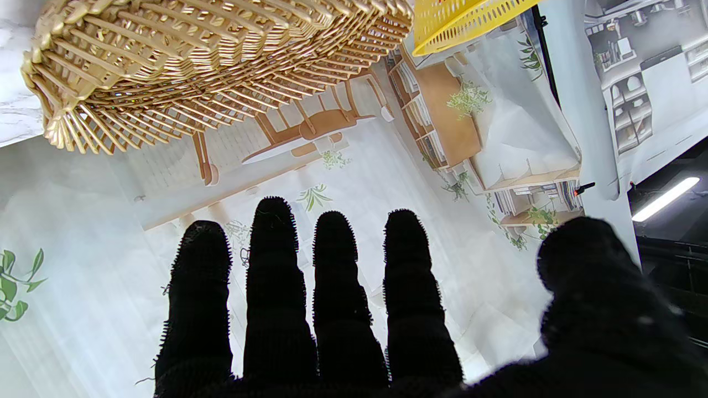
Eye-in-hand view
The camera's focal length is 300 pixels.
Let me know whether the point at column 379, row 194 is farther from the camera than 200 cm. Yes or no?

no

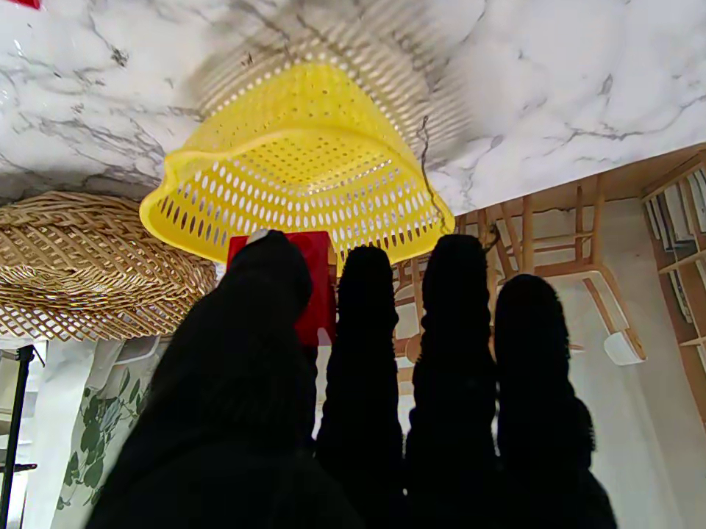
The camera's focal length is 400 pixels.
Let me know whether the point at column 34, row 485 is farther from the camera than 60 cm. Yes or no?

yes

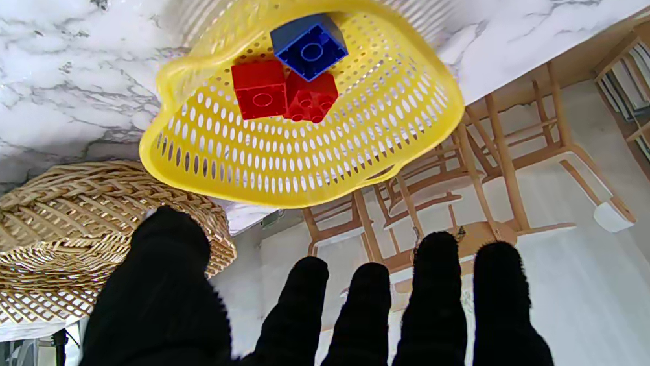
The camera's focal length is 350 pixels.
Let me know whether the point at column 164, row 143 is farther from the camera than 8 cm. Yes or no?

yes

